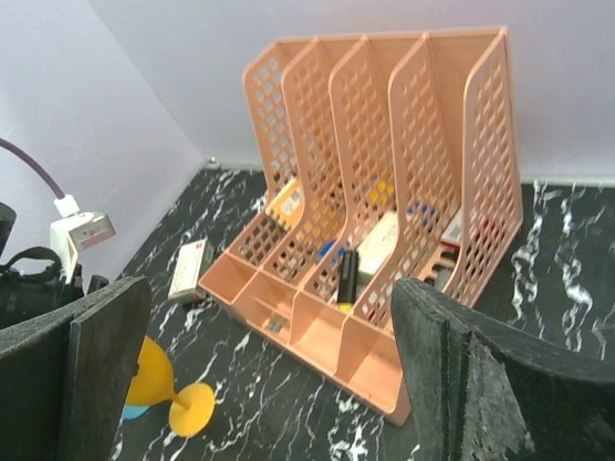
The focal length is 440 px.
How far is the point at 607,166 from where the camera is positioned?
1.921ft

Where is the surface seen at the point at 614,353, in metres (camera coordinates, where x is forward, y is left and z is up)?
(0.447, -0.311, -0.125)

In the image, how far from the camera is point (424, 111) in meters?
0.490

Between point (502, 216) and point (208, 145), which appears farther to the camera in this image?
point (208, 145)

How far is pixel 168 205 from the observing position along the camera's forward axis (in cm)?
97.2

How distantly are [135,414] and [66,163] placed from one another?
48.1 centimetres

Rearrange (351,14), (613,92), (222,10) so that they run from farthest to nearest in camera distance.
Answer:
1. (222,10)
2. (351,14)
3. (613,92)

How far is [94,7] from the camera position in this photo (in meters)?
0.806

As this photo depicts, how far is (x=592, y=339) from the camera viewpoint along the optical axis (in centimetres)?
46.2

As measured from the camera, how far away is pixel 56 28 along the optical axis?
0.761 meters

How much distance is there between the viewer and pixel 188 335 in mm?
690

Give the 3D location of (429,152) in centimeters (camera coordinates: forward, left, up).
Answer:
(52.4, -14.5, 9.3)

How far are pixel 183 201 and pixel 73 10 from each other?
1.361 ft

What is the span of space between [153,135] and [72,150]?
0.183 m

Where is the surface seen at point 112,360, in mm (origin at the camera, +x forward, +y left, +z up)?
(116, 54, -36)

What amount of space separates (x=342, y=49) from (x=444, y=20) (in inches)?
5.16

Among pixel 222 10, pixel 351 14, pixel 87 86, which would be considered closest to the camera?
pixel 351 14

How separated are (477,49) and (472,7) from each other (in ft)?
0.405

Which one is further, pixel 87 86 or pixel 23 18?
pixel 87 86

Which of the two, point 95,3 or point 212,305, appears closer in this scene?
point 212,305

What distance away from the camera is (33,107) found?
746mm

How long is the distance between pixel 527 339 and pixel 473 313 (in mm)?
17

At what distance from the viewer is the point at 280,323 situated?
60.6cm
